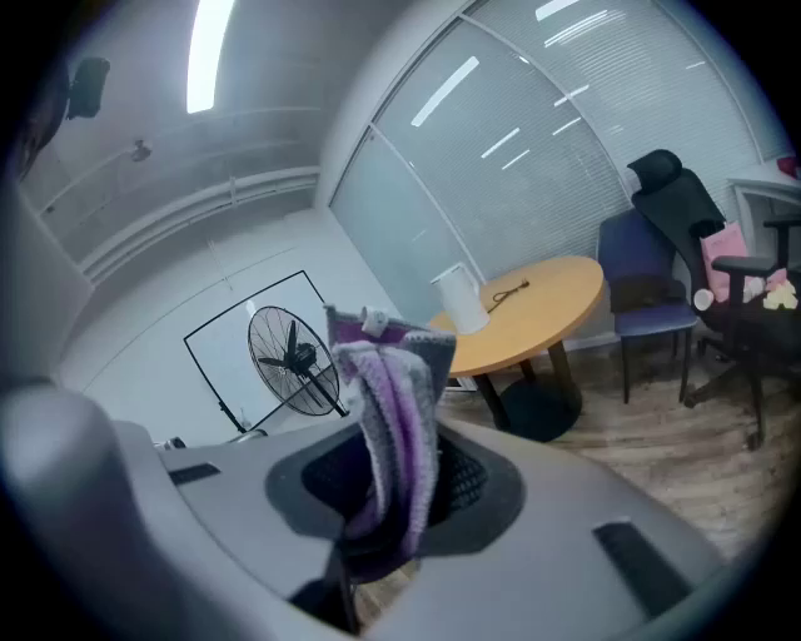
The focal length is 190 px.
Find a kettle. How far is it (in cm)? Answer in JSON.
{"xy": [457, 286], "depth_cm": 67.0}
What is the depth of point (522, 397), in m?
1.11
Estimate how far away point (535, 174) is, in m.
0.78
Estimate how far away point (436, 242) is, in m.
1.45
